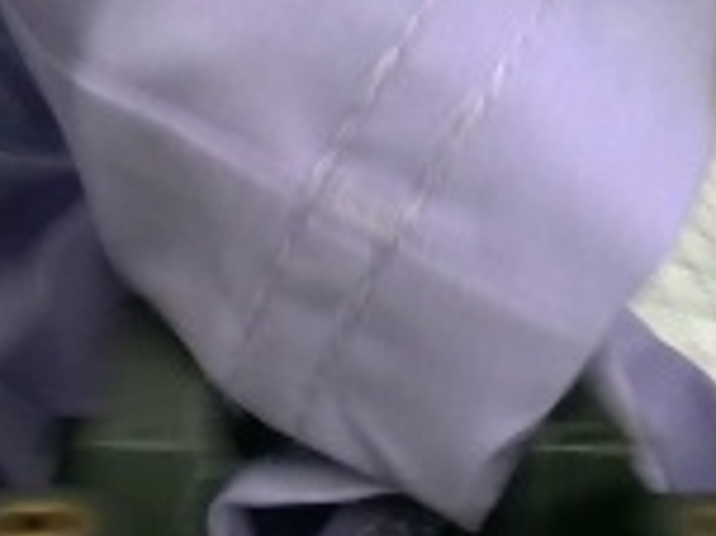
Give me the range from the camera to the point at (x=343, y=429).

That's 8 centimeters.

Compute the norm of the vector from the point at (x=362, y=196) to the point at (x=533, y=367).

My estimate is 2 centimeters.

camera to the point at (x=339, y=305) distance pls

8 centimeters.

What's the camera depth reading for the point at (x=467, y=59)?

8 centimeters from the camera.

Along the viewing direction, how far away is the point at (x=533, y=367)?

The point at (x=533, y=367) sits about 8 centimeters away.

